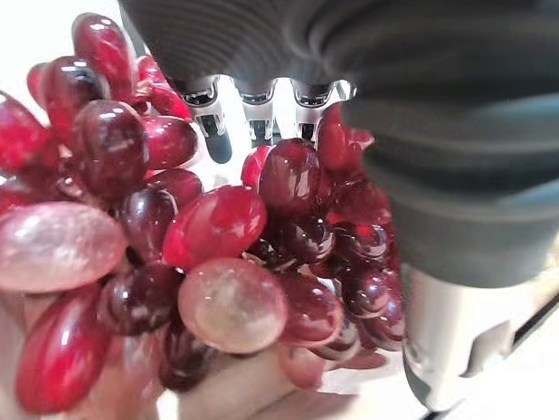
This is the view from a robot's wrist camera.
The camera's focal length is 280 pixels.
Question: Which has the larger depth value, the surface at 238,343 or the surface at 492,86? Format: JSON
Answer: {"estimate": "surface at 238,343"}

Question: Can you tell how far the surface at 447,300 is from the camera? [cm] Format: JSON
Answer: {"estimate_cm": 6.1}

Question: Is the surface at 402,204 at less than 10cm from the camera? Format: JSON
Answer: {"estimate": true}

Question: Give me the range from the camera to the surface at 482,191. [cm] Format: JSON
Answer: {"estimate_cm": 4.9}

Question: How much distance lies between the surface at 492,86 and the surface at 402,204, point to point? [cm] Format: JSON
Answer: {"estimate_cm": 2.5}

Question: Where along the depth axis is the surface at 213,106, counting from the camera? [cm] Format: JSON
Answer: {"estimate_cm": 11.6}

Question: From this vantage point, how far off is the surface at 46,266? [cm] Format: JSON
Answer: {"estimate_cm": 7.9}

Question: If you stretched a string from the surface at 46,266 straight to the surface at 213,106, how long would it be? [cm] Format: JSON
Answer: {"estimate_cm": 7.8}

